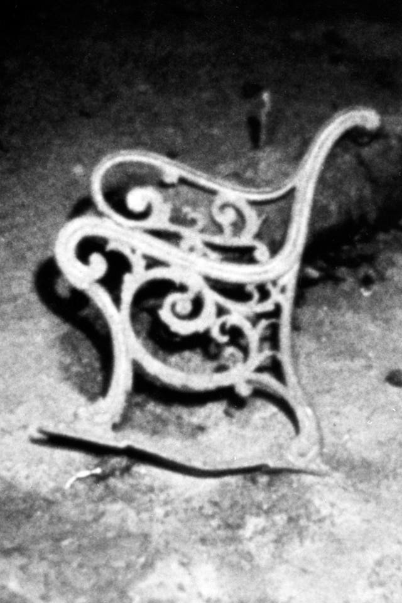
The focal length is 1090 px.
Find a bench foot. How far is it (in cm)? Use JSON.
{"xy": [199, 284], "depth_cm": 215.2}
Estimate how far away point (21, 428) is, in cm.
225.2
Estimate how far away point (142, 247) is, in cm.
214.3
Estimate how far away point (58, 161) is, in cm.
271.8
